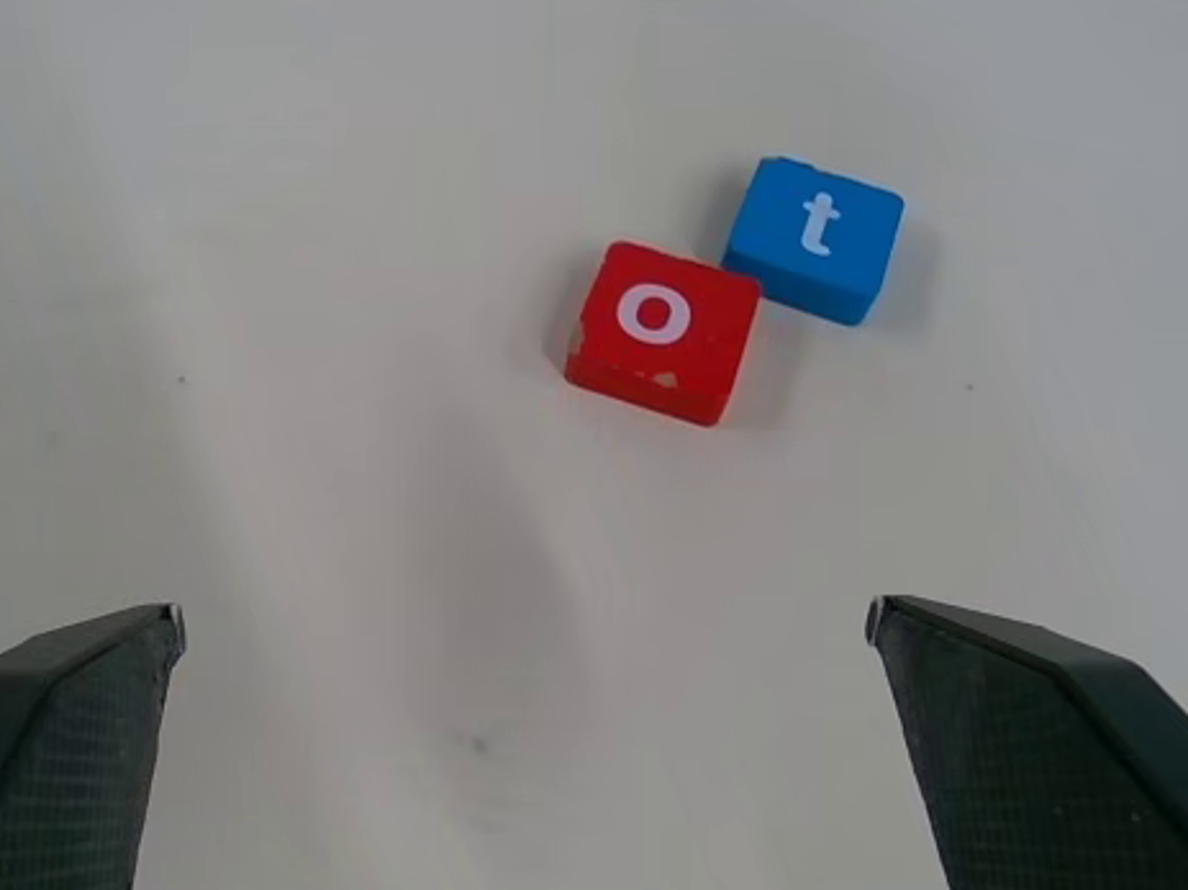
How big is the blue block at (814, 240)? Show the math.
Physical size ≈ 3.2 cm
Edges: (739, 215), (885, 264)
Size in the image = sqrt((885 - 739)^2 + (264 - 215)^2) = 154 px
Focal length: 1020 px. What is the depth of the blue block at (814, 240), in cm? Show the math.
Depth = focal length * physical size / size in the image = 1020 * 3.2 / 154 = 21.2 cm
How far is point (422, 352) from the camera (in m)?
0.209
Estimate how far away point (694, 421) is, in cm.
20.1
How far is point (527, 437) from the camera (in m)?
0.200
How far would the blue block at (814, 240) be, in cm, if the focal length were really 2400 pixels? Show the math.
Depth = focal length * physical size / size in the image = 2400 * 3.2 / 154 = 49.9 cm
